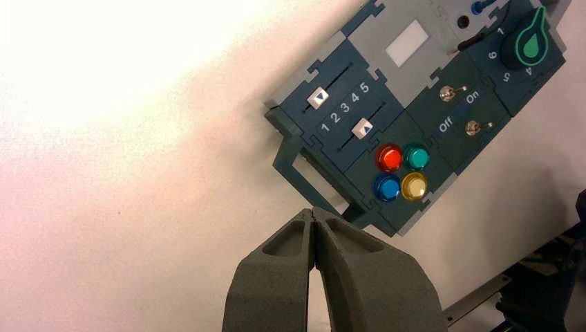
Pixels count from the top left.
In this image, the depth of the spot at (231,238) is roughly 396 mm.
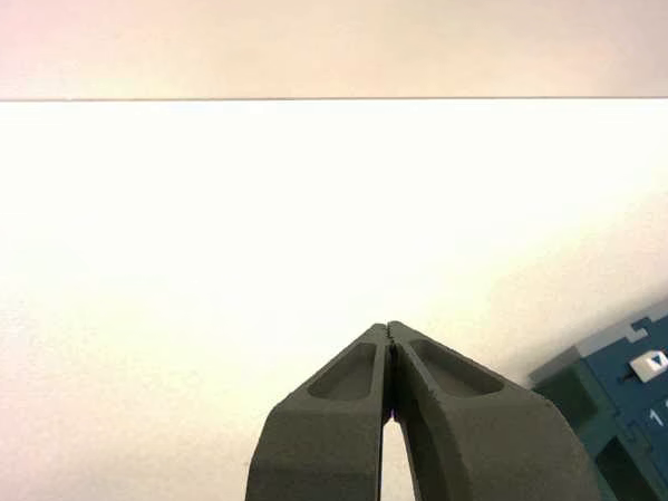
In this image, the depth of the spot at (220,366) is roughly 373 mm.
